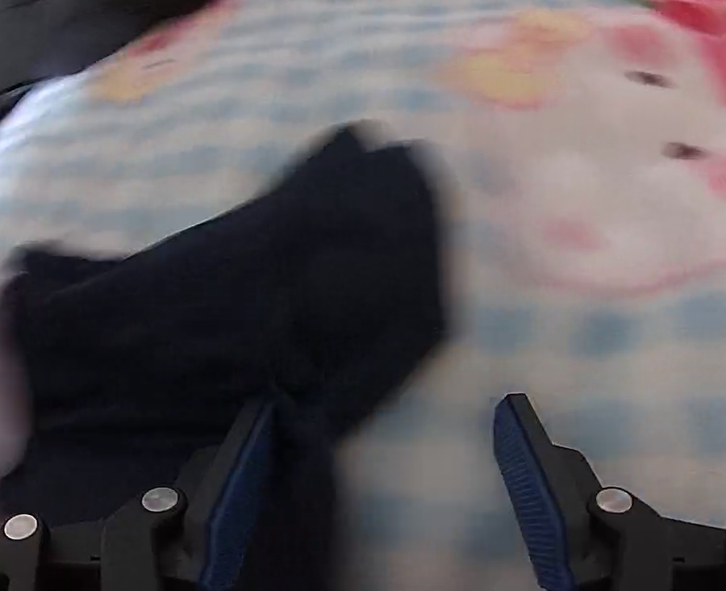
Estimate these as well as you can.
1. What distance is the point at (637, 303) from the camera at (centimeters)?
~10.8 cm
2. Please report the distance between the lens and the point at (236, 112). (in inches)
~7.8 in
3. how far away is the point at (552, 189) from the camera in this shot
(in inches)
~5.2 in
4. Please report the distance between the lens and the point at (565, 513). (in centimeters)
~7.0 cm
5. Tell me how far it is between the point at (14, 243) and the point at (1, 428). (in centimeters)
~12.4 cm
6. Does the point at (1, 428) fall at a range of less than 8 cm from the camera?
nope
